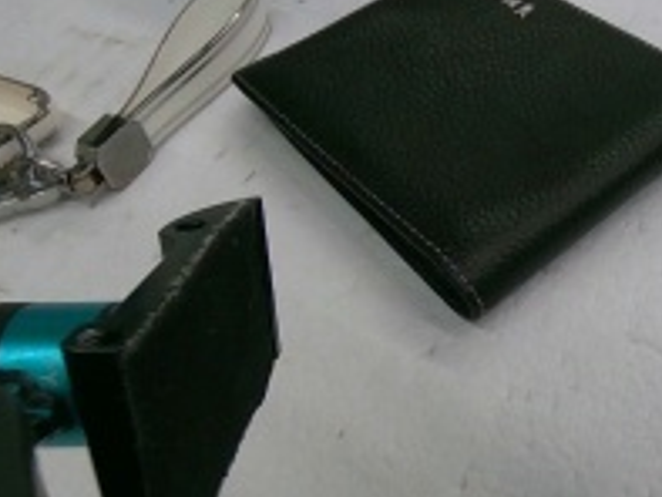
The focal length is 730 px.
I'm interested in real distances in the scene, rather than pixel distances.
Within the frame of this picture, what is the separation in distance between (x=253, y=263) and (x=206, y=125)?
135mm

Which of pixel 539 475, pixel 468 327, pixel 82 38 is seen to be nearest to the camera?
pixel 539 475

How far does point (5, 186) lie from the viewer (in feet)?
0.728

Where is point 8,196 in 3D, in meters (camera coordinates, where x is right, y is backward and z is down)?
(-0.086, -0.220, -0.014)

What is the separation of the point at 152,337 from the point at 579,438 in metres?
0.098

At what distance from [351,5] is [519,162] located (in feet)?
0.377

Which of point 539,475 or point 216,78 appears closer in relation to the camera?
point 539,475

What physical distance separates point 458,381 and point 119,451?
0.095m

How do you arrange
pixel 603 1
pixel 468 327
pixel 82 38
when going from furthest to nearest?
pixel 82 38
pixel 603 1
pixel 468 327

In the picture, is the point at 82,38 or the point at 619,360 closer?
the point at 619,360

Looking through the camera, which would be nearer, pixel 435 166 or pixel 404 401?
pixel 404 401

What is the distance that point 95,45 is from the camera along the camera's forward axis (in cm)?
27.5

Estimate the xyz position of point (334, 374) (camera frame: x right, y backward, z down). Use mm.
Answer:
(1, -167, 28)

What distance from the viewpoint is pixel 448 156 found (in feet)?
0.598

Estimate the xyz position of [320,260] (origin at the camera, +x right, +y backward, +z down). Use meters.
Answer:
(-0.002, -0.190, 0.003)

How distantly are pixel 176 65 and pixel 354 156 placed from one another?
0.075 metres

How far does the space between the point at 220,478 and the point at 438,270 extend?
8.3 cm

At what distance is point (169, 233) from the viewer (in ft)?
0.329

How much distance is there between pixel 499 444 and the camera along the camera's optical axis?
0.146 m

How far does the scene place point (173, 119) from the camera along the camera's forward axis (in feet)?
0.761

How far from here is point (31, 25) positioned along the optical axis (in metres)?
0.292

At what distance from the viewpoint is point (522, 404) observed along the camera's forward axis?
0.494 feet

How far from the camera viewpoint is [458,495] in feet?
0.465
